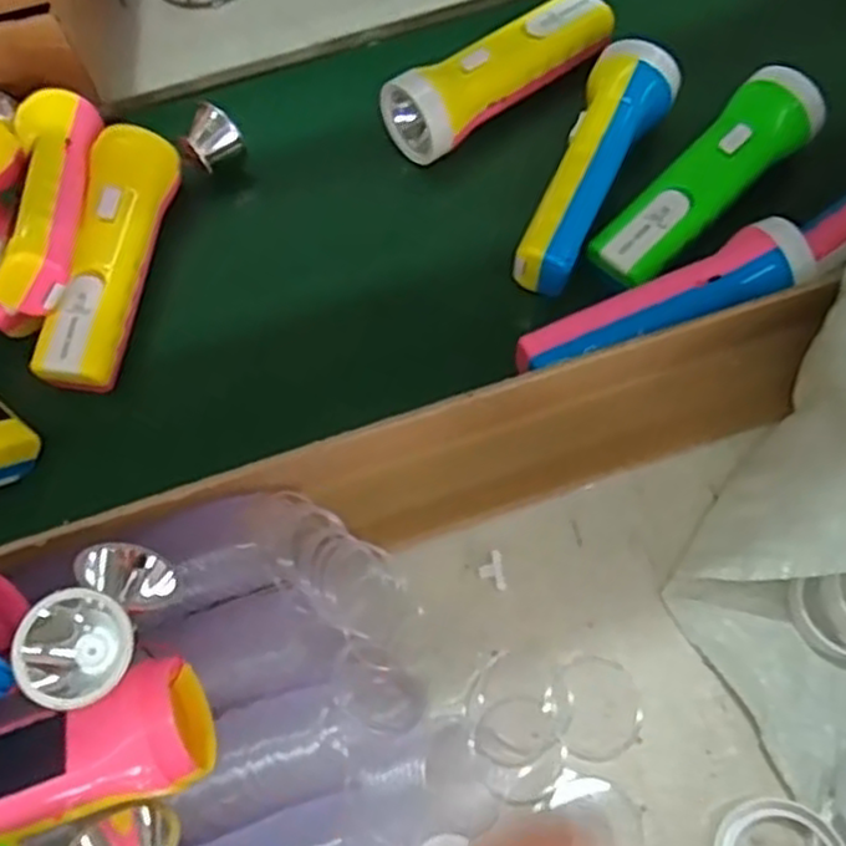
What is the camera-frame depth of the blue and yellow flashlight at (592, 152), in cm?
48.9
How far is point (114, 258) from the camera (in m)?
0.460
